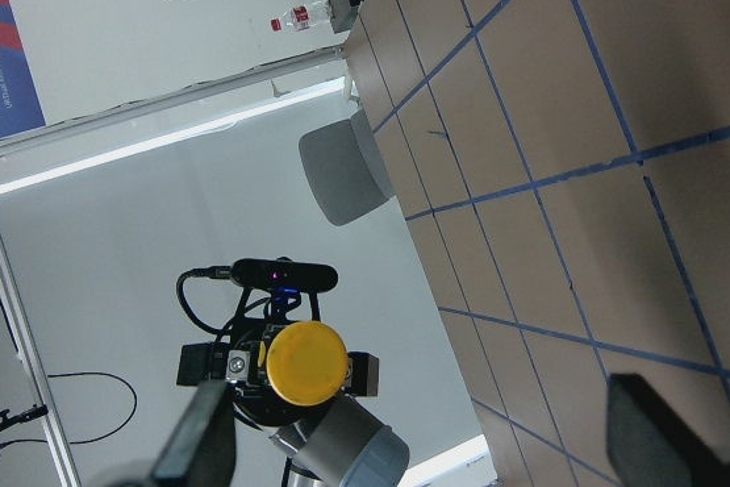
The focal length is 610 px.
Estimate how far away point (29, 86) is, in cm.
249.6
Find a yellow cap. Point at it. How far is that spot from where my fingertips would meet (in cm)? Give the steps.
Where the fingertips would meet: pixel (417, 391), depth ≈ 16.0 cm
Yellow cap: pixel (307, 354), depth ≈ 29.5 cm
Forward = object depth - fingertip depth = 29.5 - 16.0 = 13.5 cm
Right of the fingertips ≈ -4.3 cm
Down from the fingertips ≈ 3.1 cm
Total distance = √(forward² + right² + down²) = √(13.5² + (-4.3)² + 3.1²) = 14.5 cm
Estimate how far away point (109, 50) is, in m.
2.563
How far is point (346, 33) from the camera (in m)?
1.663
